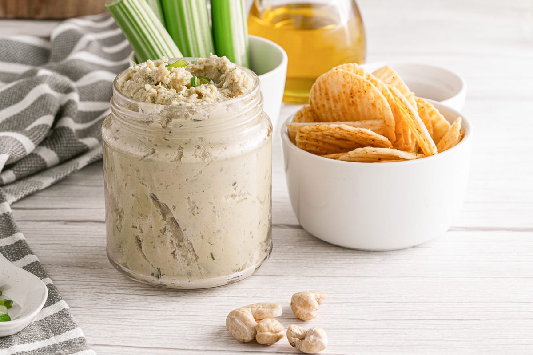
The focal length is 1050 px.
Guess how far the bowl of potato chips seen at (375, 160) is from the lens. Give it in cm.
50.4 centimeters.

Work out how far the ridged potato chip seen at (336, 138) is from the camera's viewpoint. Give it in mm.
508 millimeters or so.

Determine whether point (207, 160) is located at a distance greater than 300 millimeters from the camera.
Yes.

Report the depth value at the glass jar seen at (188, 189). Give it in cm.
Close to 46.8 centimeters.

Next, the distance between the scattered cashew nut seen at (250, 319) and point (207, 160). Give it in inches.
roughly 2.8 inches

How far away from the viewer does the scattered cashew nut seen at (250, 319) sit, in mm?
The depth is 461 millimeters.

